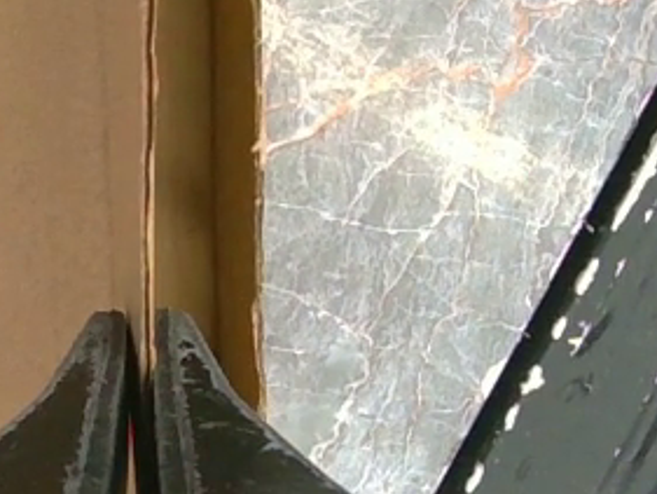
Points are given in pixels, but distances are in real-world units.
The Euclidean distance from point column 604, row 174 to point column 499, row 291 measures 0.045 meters.
Comparing point column 174, row 347 with point column 515, row 153, the object at greater depth is point column 515, row 153.
The range from the camera to point column 94, row 462 is 0.088 meters.
In this image, the depth of point column 499, row 291 is roughly 0.301 meters.
In camera coordinates, point column 436, row 230 has a depth of 0.291 meters.
The distance from the camera to point column 604, row 174 is 0.306 meters.
